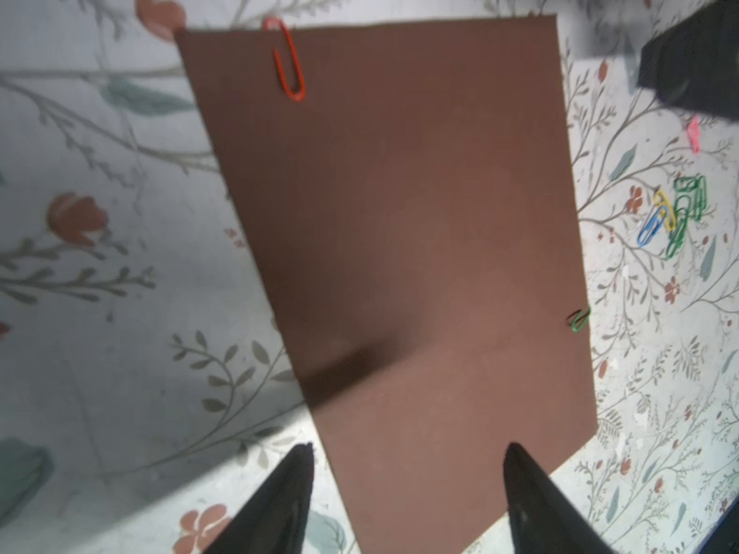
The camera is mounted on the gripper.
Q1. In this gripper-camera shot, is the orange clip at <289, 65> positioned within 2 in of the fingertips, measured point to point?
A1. No

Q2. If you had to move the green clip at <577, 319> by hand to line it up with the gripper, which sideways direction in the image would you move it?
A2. Left

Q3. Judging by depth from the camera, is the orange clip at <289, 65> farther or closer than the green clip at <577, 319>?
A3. Closer

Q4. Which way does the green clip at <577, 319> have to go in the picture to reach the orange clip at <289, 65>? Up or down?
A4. Up

